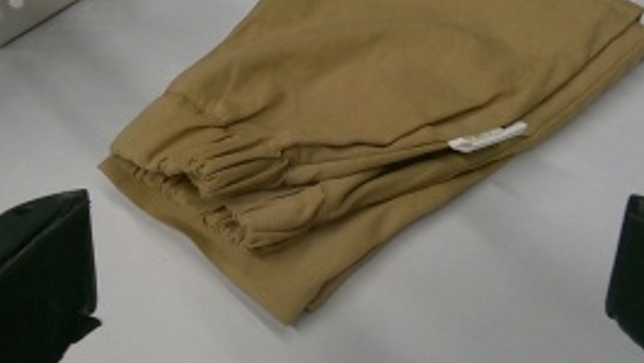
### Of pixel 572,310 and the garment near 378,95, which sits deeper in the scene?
garment near 378,95

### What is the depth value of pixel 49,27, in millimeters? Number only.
352

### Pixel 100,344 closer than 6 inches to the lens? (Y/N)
N

